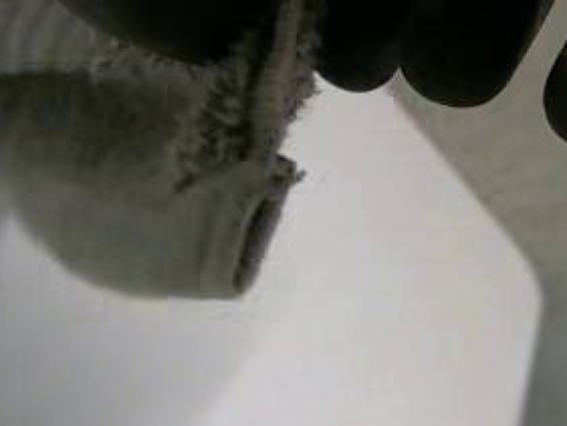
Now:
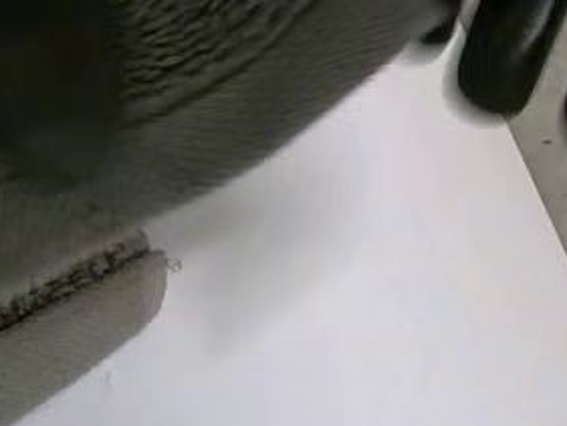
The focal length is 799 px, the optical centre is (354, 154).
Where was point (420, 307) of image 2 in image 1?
[327, 184]
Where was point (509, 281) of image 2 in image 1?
[386, 163]
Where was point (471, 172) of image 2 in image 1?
[348, 106]
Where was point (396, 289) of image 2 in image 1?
[310, 177]
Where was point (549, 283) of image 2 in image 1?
[418, 161]
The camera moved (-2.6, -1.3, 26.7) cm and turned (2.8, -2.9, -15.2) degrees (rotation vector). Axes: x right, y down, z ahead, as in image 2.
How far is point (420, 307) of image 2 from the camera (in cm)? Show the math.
Match in image 1: (327, 184)
Lens distortion: small
Without the rotation = (327, 184) rotated by (-2.8, 2.9, 15.2) degrees = (355, 220)
Shift in y = 220 - 307 = -87 px
Pixels from centre = 220 - 154 = 66 px
Depth = (focal length * move down - pixels from centre * move ahead) / shift = (799 * (-1.3) - 66 * 26.7) / (-87) = (-1038.7 - 1762.2) / (-87) = -2800.9 / (-87) = 32.2 cm
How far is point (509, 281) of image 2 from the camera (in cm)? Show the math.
Match in image 1: (386, 163)
Lens distortion: small
Without the rotation = (386, 163) rotated by (-2.8, 2.9, 15.2) degrees = (418, 215)
Shift in x = 418 - 509 = -91 px
Pixels from centre = 418 - 354 = 64 px
Depth = (focal length * move right - pixels from centre * move ahead) / shift = (799 * (-2.6) - 64 * 26.7) / (-91) = (-2077.4 - 1708.8) / (-91) = -3786.2 / (-91) = 41.6 cm
